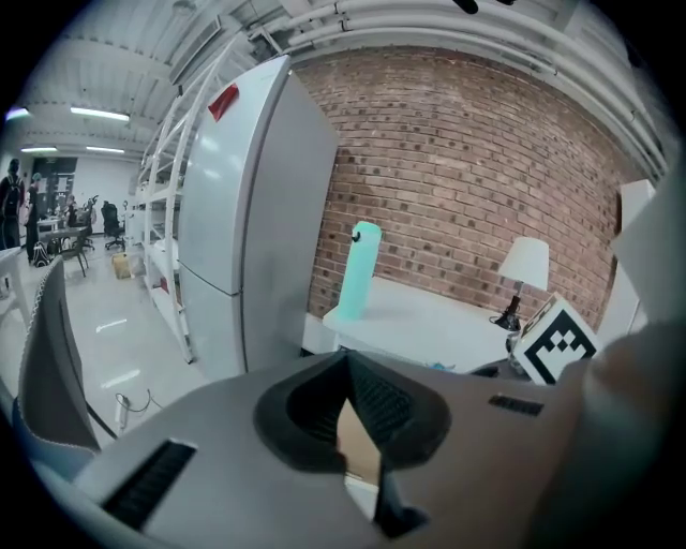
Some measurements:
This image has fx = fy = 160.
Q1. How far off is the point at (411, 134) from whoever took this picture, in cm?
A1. Depth: 69.5 centimeters.

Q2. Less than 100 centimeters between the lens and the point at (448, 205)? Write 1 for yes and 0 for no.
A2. 1

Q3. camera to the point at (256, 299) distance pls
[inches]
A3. That's 22.3 inches.

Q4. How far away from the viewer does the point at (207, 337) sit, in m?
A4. Somewhere near 0.566 meters.

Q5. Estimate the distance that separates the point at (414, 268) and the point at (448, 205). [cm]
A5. 37.5 centimeters

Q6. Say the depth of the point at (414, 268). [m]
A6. That's 0.814 meters.

